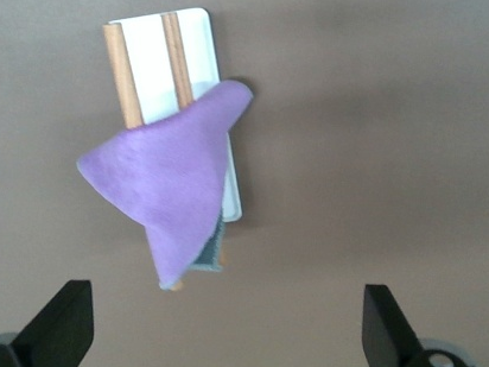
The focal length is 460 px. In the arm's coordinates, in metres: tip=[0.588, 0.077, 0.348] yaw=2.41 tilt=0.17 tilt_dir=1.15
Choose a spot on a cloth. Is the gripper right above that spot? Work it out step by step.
Cloth: at (158, 171)
Where the gripper would land: (232, 124)
Gap right in the image ≈ -0.061 m
Gap up in the image ≈ -0.020 m
Image right, in the arm's axes = (cos(yaw), sin(yaw)) = (cos(2.41), sin(2.41)) = (-0.744, 0.668)
Image up, in the arm's axes = (-sin(yaw), cos(yaw)) = (-0.668, -0.744)
Move = gap right × image right + gap up × image up = -0.061 × (-0.744, 0.668) + (-0.020) × (-0.668, -0.744) = (0.059, -0.026) m
Target = tip + move = (0.588, 0.077) + (0.059, -0.026) = (0.647, 0.051) m
Length of the move = √(0.059² + (-0.026)²) = 0.064 m
Lined up (within 0.02 m)? 0.064 ≥ 0.02, so no
